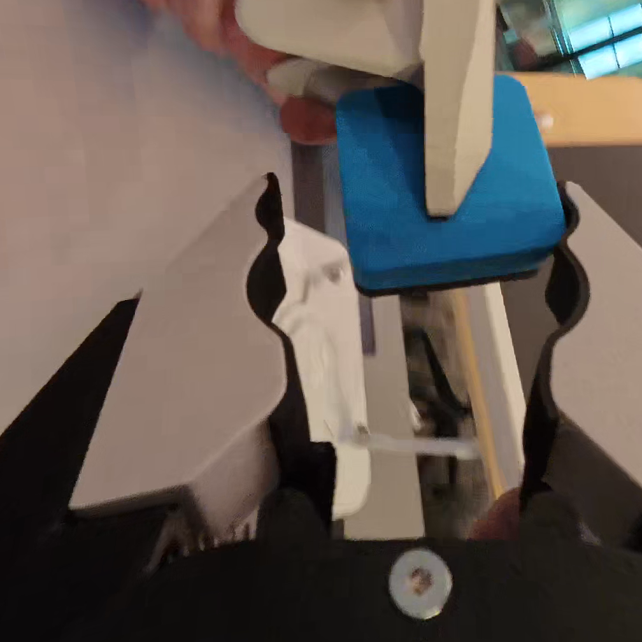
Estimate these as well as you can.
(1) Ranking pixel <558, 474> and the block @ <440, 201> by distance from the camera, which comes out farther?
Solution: The block @ <440, 201>.
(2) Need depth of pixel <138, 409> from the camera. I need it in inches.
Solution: 3.1 inches.
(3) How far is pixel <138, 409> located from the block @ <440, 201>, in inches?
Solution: 2.7 inches.
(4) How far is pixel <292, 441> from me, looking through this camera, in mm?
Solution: 78 millimetres.
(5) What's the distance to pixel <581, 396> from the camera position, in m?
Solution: 0.071 metres.
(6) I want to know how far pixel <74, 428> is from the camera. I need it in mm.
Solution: 79 millimetres.
